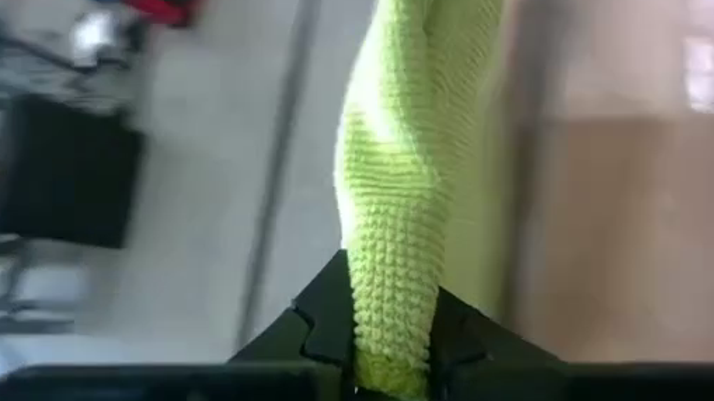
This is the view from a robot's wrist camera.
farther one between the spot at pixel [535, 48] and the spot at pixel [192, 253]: the spot at pixel [192, 253]
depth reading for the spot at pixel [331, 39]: 1.6 m
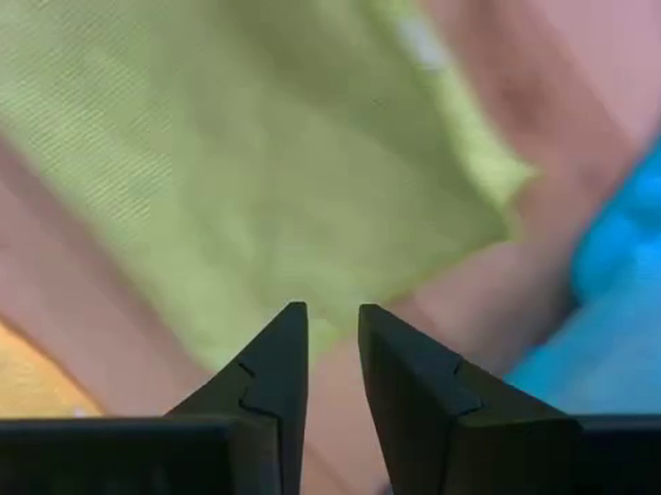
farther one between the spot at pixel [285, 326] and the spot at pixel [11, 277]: the spot at pixel [11, 277]
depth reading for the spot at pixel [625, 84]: 0.2 m
